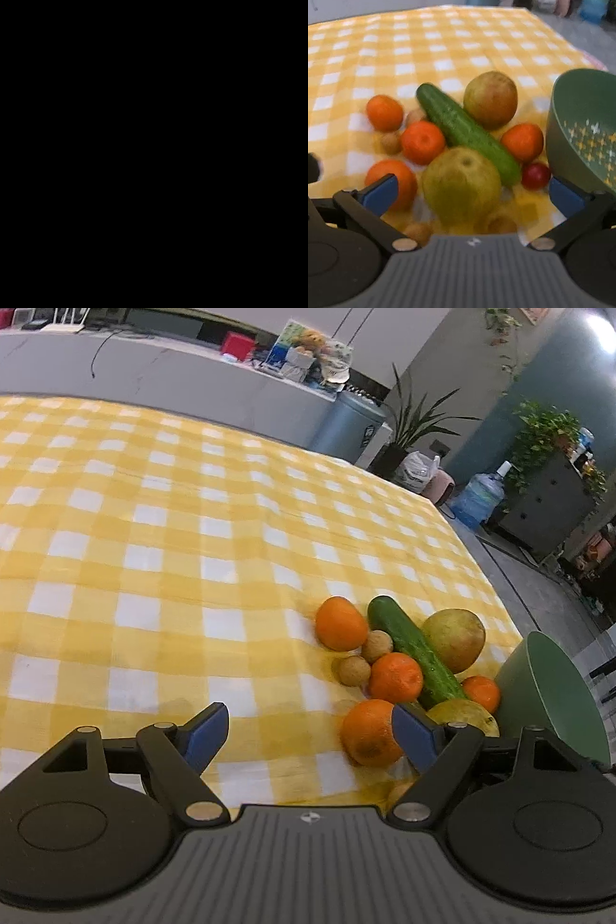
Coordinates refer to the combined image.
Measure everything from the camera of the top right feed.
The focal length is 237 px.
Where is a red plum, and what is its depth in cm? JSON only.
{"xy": [536, 176], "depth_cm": 22.1}
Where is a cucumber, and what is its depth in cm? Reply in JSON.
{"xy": [467, 129], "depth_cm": 23.3}
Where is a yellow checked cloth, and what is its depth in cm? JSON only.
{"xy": [321, 85], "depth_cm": 30.3}
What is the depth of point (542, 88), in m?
0.358
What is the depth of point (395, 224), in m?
0.190
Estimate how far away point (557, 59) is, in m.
0.434
